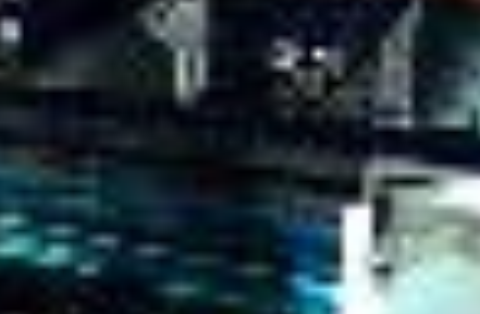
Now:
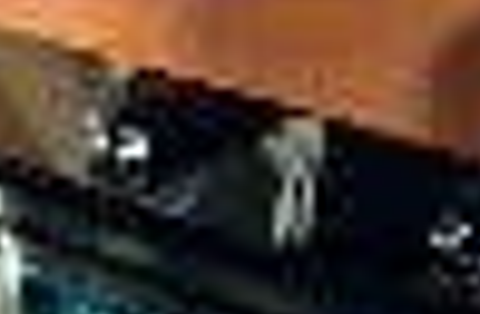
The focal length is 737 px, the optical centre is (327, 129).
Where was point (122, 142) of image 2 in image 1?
[1, 30]
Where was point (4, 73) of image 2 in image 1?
out of view
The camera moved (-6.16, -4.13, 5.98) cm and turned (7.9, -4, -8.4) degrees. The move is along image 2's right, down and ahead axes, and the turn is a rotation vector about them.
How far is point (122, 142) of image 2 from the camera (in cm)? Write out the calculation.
Same point in image 1: (1, 30)
Lens distortion: too large to triangulate
Depth ≈ 47.2 cm
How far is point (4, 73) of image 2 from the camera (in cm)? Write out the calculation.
Same point in image 1: out of view, so can't triangulate
Depth ≈ 136.3 cm
